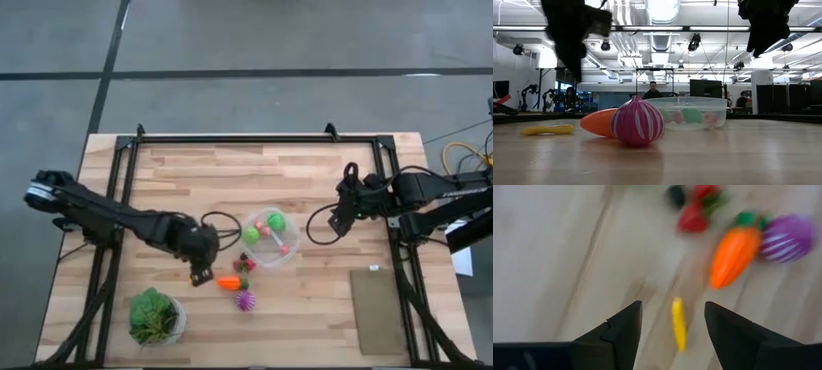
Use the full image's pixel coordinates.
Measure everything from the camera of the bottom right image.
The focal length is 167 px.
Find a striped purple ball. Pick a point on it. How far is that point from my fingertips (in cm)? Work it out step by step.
Where the fingertips would meet: at (674, 308), depth ≈ 11.0 cm
Striped purple ball: at (788, 231), depth ≈ 16.3 cm
Forward = object depth - fingertip depth = 16.3 - 11.0 = 5.3 cm
Right of the fingertips ≈ 11.8 cm
Down from the fingertips ≈ -6.7 cm
Total distance = sqrt(forward^2 + right^2 + down^2) = sqrt(5.3^2 + 11.8^2 + (-6.7)^2) = 14.6 cm
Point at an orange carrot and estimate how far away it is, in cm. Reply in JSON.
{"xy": [732, 263], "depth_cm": 16.1}
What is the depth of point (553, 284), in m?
0.169
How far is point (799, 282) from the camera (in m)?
0.233
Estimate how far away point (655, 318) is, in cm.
18.9
